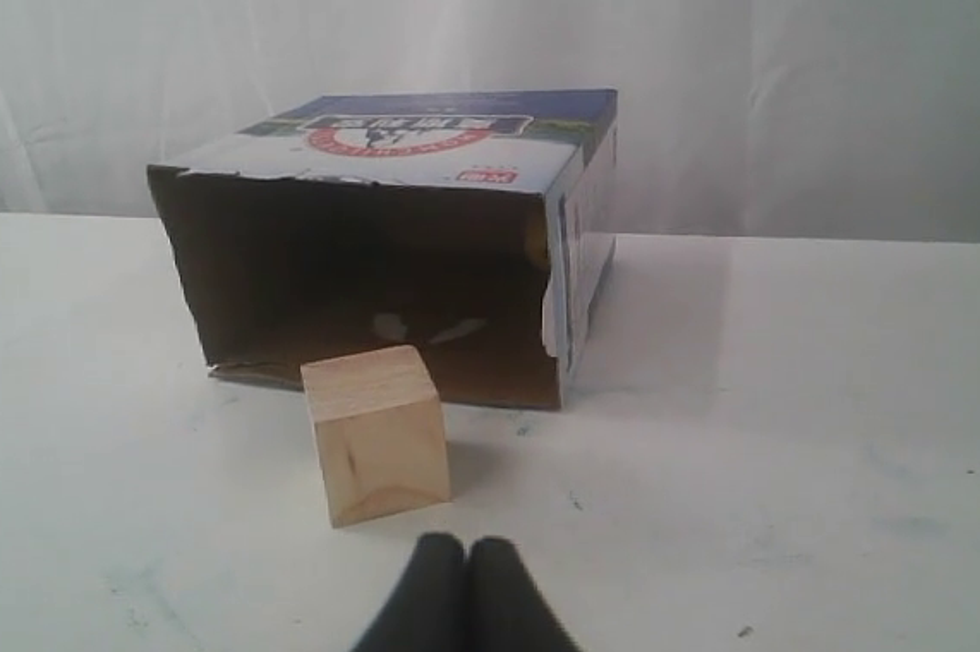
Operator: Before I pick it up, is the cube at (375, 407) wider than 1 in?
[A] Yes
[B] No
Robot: [A]
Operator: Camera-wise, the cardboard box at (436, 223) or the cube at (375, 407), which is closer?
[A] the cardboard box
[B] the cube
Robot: [B]
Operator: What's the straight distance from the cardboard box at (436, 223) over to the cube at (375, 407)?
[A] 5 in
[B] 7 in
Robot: [A]
